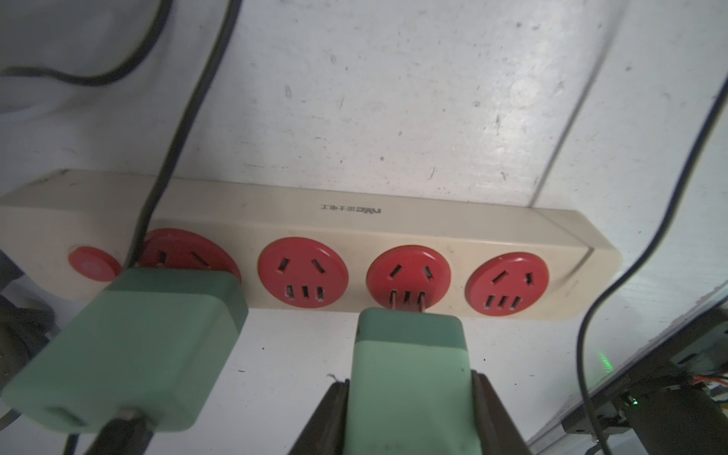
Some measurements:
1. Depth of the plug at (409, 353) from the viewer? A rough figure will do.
3 inches
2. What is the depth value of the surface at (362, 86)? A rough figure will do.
4 inches
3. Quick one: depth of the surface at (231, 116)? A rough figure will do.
4 inches
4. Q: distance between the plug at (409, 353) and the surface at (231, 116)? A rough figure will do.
4 inches
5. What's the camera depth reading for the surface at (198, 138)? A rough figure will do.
4 inches
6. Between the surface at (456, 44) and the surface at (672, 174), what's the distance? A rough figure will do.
5 inches
